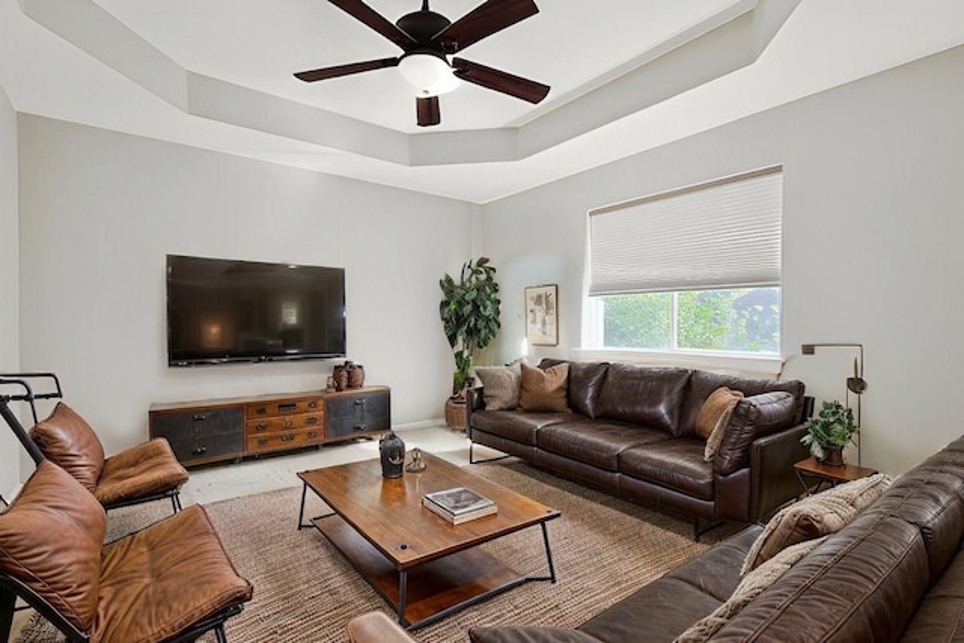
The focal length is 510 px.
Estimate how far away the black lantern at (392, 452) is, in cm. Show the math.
Opposite edges: (392, 431), (392, 479)
Real span ~ 27.2 cm
Span in the image = 479 - 431 = 48 px
Depth = focal length * real span / span in the image = 510 * 27.2 / 48 = 289.0 cm
